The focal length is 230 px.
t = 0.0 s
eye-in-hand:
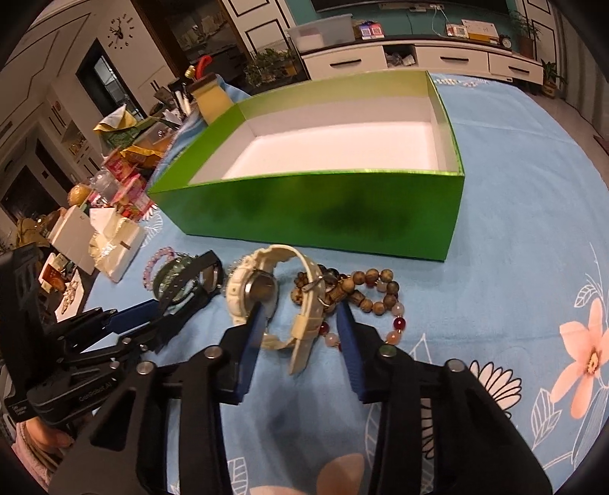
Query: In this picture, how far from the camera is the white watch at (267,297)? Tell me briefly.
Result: About 15.5 cm from the camera.
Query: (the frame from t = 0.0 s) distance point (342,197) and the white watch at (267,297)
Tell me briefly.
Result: Approximately 8.2 cm.
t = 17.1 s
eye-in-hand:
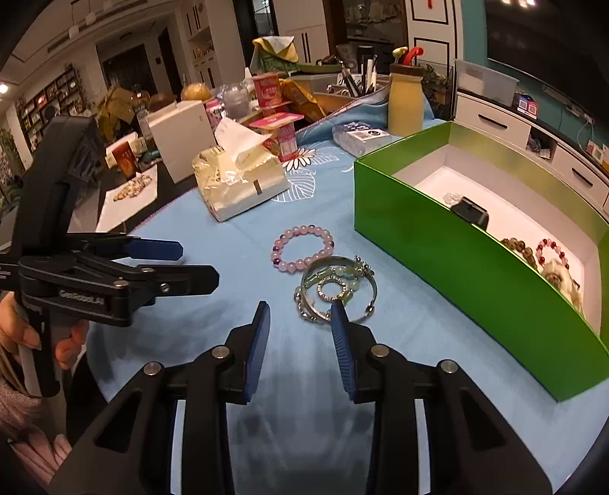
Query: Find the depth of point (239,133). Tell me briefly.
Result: Close to 27.4 cm.
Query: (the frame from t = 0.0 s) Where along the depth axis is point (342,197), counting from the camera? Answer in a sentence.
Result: It's about 12.4 cm away.
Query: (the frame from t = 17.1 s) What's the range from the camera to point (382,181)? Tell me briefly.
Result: Roughly 15.5 cm.
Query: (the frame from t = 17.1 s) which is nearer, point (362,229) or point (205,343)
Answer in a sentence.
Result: That's point (205,343).
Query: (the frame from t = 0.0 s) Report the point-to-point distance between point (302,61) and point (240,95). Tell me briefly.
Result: Straight line: 138.8 cm.
